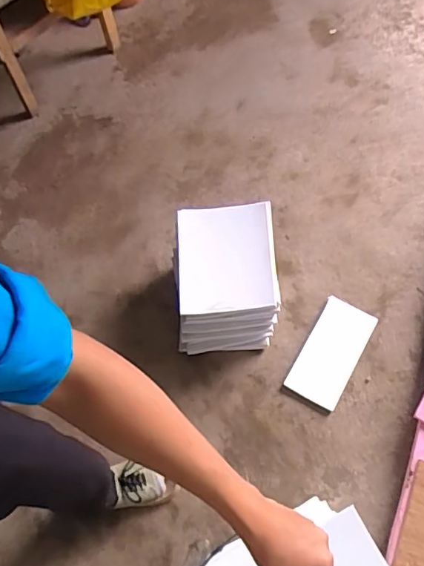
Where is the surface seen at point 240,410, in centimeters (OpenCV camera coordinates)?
(7.3, 31.4, 119.0)

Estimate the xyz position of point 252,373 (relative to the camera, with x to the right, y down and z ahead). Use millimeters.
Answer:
(103, 225, 1202)

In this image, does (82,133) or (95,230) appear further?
(82,133)

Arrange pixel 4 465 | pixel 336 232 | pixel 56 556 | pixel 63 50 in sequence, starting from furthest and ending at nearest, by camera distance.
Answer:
1. pixel 63 50
2. pixel 336 232
3. pixel 56 556
4. pixel 4 465

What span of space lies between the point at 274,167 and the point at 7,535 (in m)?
1.152

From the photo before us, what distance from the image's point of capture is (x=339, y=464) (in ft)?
3.652

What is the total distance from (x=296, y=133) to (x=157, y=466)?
1280 mm

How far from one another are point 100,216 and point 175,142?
34.5 cm

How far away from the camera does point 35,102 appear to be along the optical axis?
1596 millimetres

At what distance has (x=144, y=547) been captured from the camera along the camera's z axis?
1073mm

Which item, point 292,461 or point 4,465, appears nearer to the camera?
point 4,465

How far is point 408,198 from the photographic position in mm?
1370

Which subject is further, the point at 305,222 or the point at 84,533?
the point at 305,222

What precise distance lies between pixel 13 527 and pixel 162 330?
1.771 ft

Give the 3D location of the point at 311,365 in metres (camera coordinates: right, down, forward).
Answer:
(0.252, 0.207, 1.203)

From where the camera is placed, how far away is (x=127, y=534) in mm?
1087

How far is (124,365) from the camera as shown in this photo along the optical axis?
385mm

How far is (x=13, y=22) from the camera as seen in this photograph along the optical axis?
1.422 metres

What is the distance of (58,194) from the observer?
1491 mm

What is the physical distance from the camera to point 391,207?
4.438ft

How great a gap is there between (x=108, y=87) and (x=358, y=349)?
1.161m

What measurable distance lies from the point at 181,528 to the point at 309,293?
2.119 ft

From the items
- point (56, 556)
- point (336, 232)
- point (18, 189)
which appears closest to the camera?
point (56, 556)
